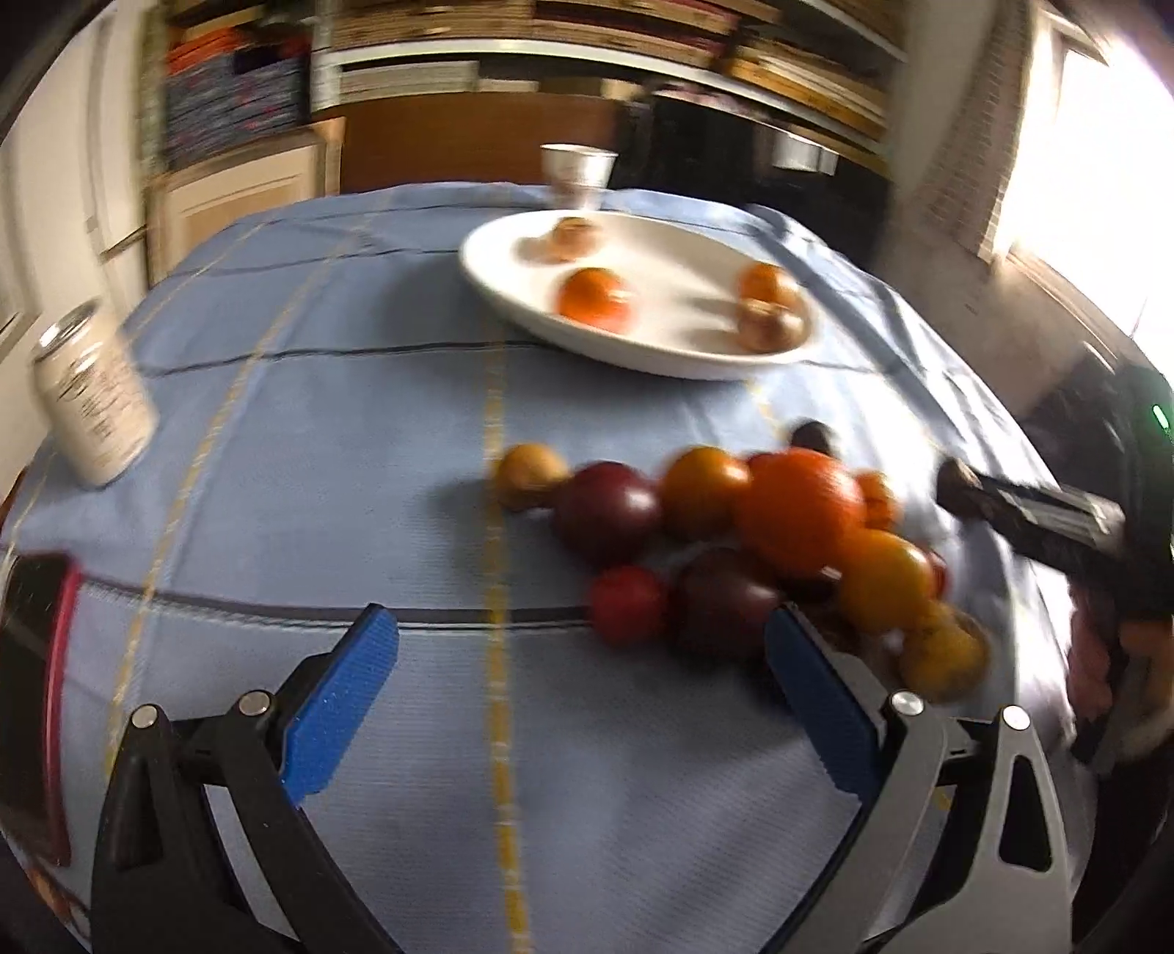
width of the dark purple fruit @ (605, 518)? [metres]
0.036 metres
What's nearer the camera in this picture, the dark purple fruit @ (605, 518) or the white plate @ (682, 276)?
the dark purple fruit
